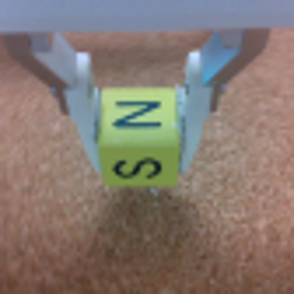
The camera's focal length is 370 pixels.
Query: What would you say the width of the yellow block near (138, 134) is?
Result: Roughly 3.5 centimeters.
